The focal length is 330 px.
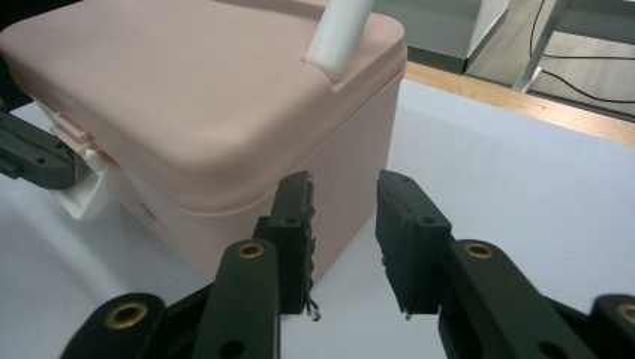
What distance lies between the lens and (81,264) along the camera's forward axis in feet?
0.835

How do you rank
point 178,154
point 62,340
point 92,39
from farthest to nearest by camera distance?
1. point 62,340
2. point 92,39
3. point 178,154

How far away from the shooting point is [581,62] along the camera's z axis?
1625mm

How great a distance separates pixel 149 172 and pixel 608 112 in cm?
177.3

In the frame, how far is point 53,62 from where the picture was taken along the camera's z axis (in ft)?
0.527

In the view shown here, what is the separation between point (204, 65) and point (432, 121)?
0.270 m

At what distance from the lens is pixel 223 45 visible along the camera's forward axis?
0.160 metres

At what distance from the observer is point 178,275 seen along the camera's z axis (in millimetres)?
243

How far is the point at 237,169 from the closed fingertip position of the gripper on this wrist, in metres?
0.039

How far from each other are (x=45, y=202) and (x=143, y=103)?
0.840ft

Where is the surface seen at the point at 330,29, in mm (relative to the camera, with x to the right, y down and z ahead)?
(6, -65, 141)

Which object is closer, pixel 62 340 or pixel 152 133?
pixel 152 133

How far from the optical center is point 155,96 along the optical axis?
133 mm

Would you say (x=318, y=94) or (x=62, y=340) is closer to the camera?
(x=318, y=94)

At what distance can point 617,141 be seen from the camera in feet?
1.134

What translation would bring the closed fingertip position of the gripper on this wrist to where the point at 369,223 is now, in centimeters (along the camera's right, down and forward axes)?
(3.4, 3.0, 15.3)

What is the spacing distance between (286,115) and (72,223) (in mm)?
263

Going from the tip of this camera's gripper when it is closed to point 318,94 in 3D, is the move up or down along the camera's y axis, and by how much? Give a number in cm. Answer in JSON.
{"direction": "up", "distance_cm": 4.2}

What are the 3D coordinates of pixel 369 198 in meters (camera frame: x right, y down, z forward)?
(0.039, 0.014, 0.241)

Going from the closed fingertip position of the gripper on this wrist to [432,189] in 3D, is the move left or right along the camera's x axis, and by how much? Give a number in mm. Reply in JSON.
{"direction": "right", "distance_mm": 93}

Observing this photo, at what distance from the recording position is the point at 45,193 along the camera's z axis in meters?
0.309

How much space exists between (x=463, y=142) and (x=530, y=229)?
0.352 ft

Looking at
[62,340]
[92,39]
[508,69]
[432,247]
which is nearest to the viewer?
[432,247]

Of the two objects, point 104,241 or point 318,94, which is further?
point 104,241

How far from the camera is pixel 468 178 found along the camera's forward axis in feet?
0.961

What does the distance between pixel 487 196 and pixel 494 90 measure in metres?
0.216

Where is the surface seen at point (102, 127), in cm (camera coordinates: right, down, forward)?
(-9.3, -2.2, 14.0)
